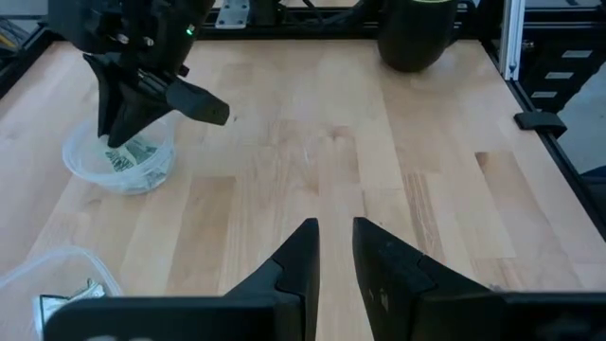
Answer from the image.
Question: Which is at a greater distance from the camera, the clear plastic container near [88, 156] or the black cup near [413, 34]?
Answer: black cup

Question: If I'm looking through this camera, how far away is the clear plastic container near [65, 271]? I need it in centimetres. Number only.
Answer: 28.0

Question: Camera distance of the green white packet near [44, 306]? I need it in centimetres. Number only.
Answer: 24.9

